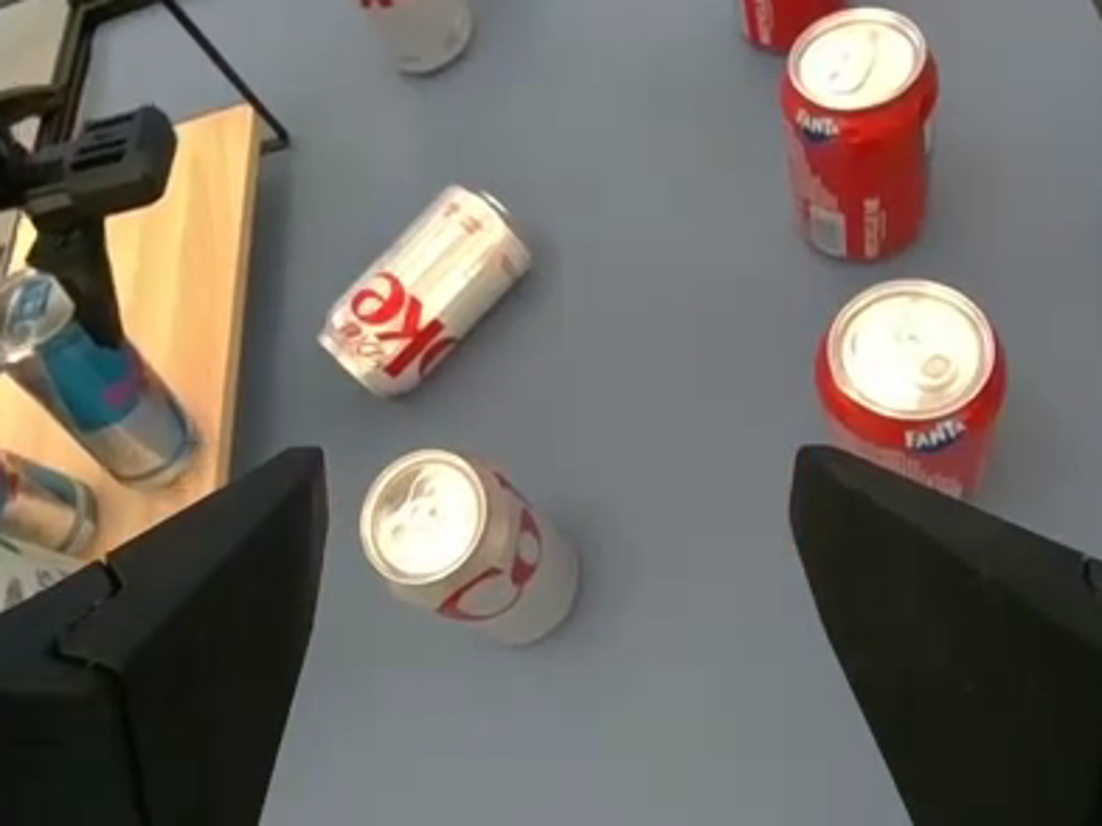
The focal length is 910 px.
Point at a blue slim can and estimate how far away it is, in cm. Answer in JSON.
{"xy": [88, 372], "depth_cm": 41.7}
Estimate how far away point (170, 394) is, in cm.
49.0
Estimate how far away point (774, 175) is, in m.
0.502
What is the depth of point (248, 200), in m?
0.596
